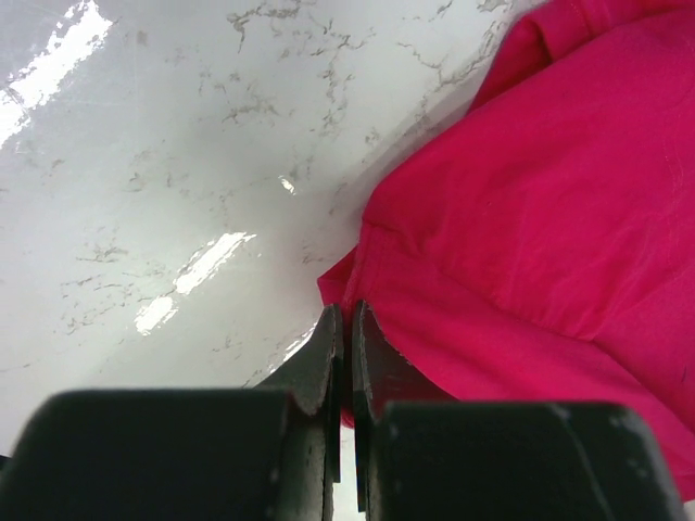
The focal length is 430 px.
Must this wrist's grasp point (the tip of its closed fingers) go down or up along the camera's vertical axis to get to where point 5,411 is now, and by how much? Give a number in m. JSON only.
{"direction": "down", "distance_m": 0.042}

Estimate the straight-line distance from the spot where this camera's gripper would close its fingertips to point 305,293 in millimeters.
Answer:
52

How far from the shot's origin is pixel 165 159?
14.9 cm

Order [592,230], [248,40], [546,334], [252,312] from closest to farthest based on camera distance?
[248,40], [252,312], [592,230], [546,334]

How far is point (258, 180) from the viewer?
0.17m

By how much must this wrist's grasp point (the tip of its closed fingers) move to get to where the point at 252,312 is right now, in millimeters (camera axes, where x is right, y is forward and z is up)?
(-44, 42, -4)

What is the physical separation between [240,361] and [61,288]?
0.08m

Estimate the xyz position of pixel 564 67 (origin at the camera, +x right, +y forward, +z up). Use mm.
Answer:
(92, 184, 85)

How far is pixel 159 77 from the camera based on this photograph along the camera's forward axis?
0.451 ft

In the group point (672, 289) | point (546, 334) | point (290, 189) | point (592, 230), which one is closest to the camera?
point (290, 189)

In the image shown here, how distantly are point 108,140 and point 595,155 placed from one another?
8.61 inches

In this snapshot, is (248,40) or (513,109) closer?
(248,40)

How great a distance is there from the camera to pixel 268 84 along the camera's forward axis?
15.0cm

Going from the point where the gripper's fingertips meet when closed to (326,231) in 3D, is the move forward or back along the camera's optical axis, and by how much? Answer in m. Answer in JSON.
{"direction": "forward", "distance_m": 0.037}

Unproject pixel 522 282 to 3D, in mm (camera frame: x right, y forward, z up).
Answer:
(93, 233, -11)

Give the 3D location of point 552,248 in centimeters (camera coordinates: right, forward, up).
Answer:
(10.8, 23.1, 0.8)

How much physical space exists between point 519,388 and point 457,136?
161mm

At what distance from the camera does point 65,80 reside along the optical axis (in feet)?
0.42

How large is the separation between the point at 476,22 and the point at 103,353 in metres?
0.20

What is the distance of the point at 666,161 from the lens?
0.756 ft

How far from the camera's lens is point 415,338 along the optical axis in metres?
0.22

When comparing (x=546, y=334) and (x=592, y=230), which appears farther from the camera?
(x=546, y=334)

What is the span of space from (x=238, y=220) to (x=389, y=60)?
0.09 meters

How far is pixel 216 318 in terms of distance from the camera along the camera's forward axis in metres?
0.19

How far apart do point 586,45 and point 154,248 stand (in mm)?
200

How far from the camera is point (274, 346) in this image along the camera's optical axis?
204mm

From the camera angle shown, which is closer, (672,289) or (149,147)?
(149,147)
